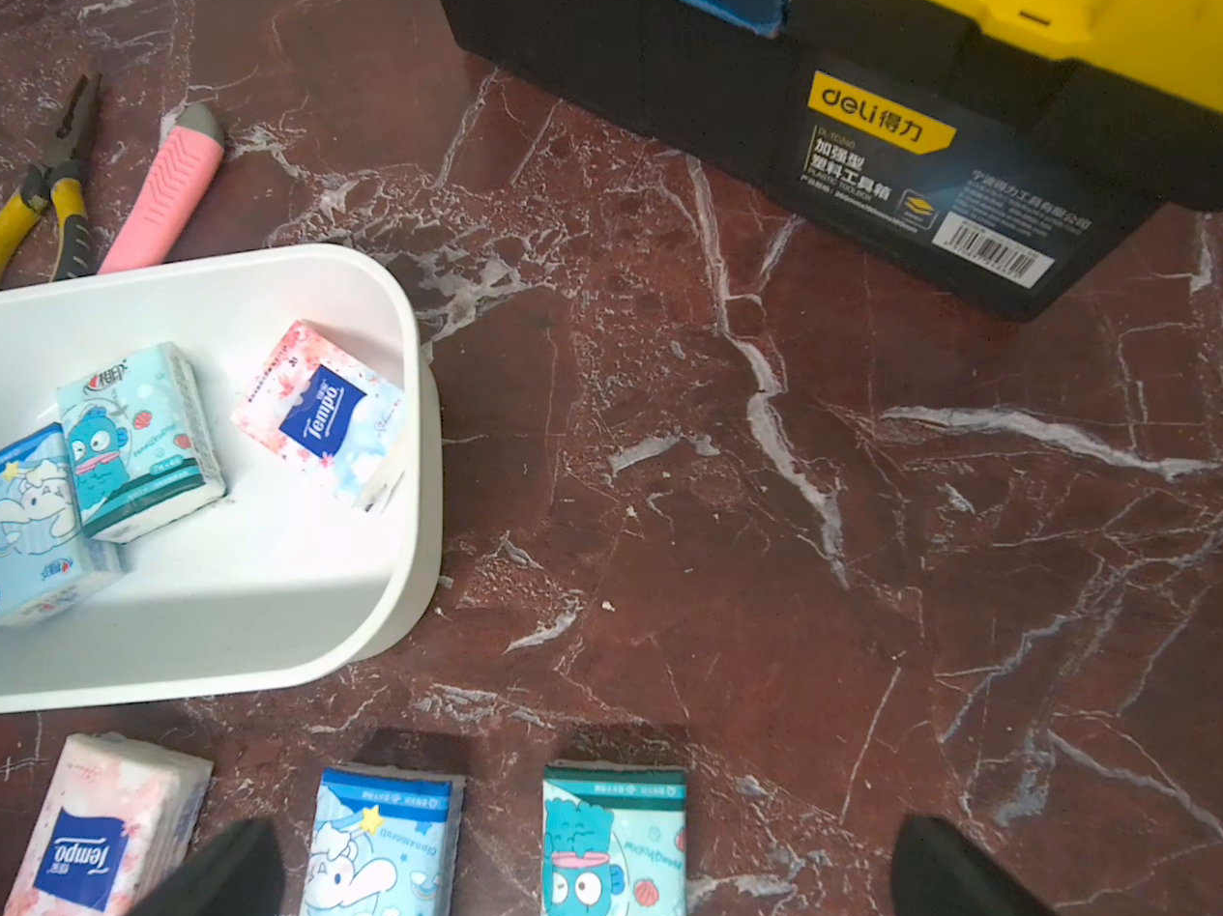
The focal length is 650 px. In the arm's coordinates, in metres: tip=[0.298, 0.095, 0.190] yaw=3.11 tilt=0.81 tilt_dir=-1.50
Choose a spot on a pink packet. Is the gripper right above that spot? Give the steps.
Pink packet: pixel (118, 815)
Where the gripper would land: (629, 776)
Error right in the picture ~ -0.200 m
Error up in the picture ~ -0.017 m
Picture right, in the arm's axes = (cos(yaw), sin(yaw)) = (cos(3.11), sin(3.11)) = (-1.000, 0.032)
Picture up, in the arm's axes = (-sin(yaw), cos(yaw)) = (-0.032, -1.000)
Move = error right * picture right + error up * picture up = -0.200 * (-1.000, 0.032) + (-0.017) * (-0.032, -1.000) = (0.201, 0.011) m
New position = tip + move = (0.298, 0.095) + (0.201, 0.011) = (0.499, 0.106) m
Distance to move = sqrt(0.201**2 + 0.011**2) = 0.201 m
Lined up (within 0.02 m)? 0.201 >= 0.02, so no
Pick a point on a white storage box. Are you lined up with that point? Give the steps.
White storage box: pixel (279, 586)
Where the gripper would land: (629, 776)
Error right in the picture ~ -0.160 m
Error up in the picture ~ 0.070 m
Picture right, in the arm's axes = (cos(yaw), sin(yaw)) = (cos(3.11), sin(3.11)) = (-1.000, 0.032)
Picture up, in the arm's axes = (-sin(yaw), cos(yaw)) = (-0.032, -1.000)
Move = error right * picture right + error up * picture up = -0.160 * (-1.000, 0.032) + 0.070 * (-0.032, -1.000) = (0.158, -0.075) m
New position = tip + move = (0.298, 0.095) + (0.158, -0.075) = (0.456, 0.020) m
Distance to move = sqrt(0.158**2 + (-0.075)**2) = 0.175 m
Lined up (within 0.02 m)? 0.175 >= 0.02, so no
